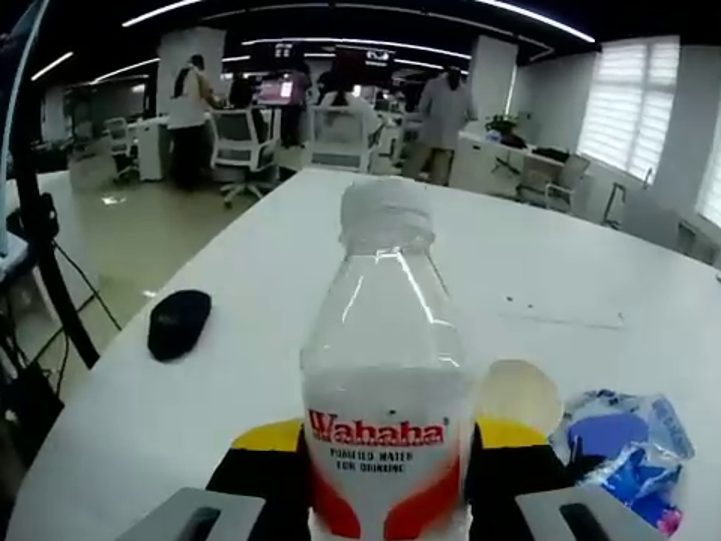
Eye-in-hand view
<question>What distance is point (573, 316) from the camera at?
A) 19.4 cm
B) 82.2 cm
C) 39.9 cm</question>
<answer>C) 39.9 cm</answer>
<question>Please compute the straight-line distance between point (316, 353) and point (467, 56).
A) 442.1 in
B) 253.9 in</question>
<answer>B) 253.9 in</answer>
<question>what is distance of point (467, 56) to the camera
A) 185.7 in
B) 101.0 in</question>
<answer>A) 185.7 in</answer>
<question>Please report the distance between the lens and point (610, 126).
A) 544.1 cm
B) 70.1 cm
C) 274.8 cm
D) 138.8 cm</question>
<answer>C) 274.8 cm</answer>
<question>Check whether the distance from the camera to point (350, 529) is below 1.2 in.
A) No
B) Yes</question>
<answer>A) No</answer>
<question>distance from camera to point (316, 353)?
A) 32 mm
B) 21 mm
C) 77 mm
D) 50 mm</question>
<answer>C) 77 mm</answer>
